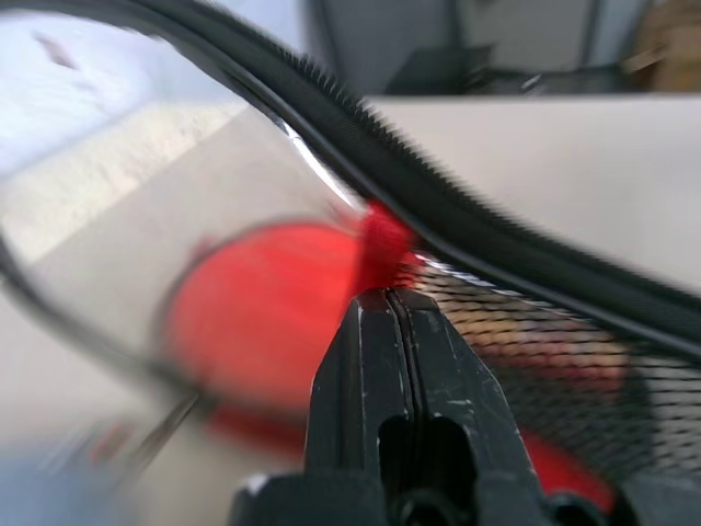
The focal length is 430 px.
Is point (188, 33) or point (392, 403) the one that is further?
point (188, 33)

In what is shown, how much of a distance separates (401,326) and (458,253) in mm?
23

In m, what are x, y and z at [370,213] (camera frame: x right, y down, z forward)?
(0.004, -0.011, 0.093)

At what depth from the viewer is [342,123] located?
0.087 m

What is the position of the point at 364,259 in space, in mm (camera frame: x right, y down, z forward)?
(3, -2, 100)

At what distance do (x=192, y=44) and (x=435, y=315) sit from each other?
0.075 metres

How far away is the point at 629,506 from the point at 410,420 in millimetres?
28

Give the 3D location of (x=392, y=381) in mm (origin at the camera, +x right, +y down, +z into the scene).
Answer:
(6, 17, 64)

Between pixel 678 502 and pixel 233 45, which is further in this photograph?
pixel 233 45

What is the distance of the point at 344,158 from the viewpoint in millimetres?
88

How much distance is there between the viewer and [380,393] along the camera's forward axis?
6.2 centimetres

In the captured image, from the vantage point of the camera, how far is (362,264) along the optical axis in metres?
0.101

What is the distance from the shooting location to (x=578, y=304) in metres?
0.087

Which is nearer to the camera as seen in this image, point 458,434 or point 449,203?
point 458,434

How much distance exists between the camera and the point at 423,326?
0.245ft

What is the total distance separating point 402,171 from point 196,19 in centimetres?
5.4

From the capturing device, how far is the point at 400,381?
64 mm

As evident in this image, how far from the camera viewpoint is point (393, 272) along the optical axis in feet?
0.318

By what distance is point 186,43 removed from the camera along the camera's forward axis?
9.1 cm
